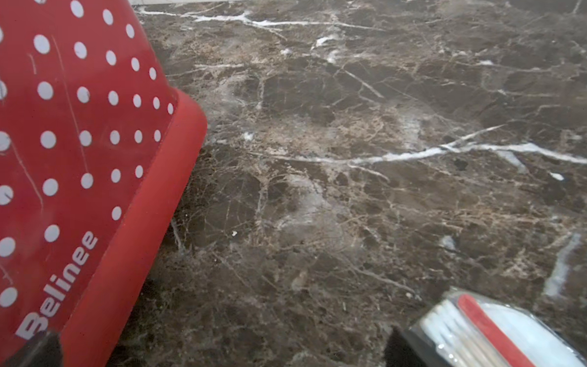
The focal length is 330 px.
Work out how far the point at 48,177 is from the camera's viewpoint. 4.3in
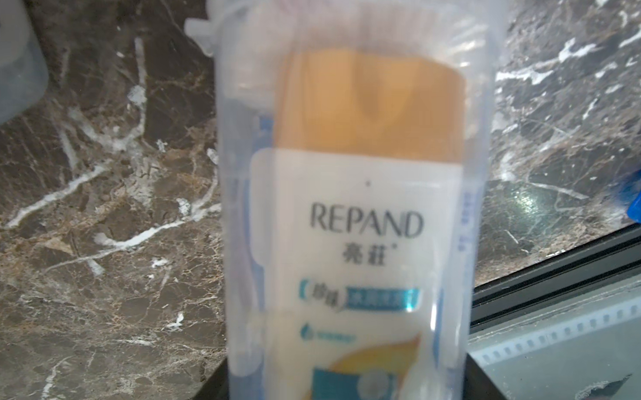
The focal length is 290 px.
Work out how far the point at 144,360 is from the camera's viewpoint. 11.2in
